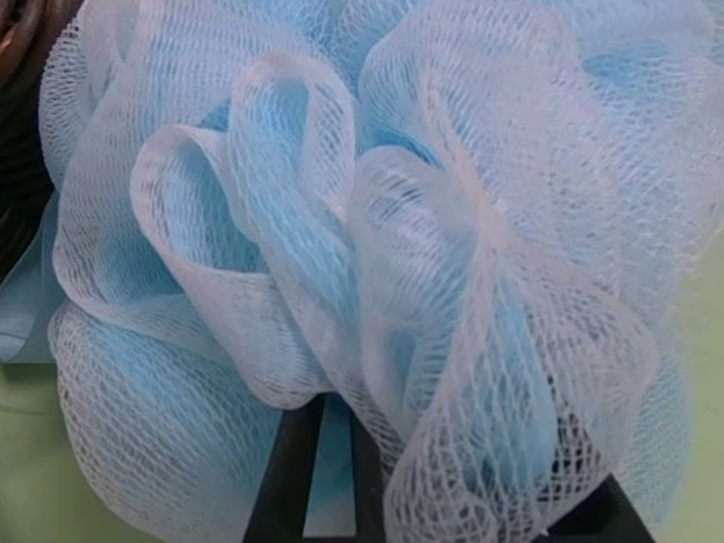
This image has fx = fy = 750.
Distance from camera to the spot at pixel (511,442): does it exceed 5 cm? Yes.
Distance from camera to the spot at pixel (405,74): does it exceed 20 cm? No.
Distance from camera to the pouf at (399,200): does it exceed 30 cm? No.
Distance from camera to the spot at pixel (194,103): does it exceed 6 cm? Yes.
Distance from camera to the spot at pixel (310,277): does it exceed 7 cm? Yes.
